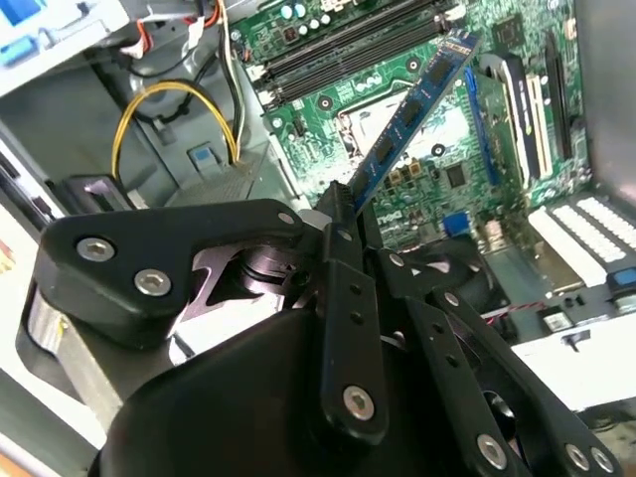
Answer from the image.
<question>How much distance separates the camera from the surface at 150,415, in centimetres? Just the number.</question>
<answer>5.4</answer>
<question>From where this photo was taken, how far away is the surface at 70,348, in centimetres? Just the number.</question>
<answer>7.1</answer>
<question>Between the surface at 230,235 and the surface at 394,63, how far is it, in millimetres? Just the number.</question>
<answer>263</answer>
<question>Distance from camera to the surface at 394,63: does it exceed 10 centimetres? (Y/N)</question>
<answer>Y</answer>
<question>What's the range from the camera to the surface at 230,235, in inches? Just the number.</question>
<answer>3.7</answer>
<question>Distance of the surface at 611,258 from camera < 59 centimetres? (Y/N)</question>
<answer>Y</answer>
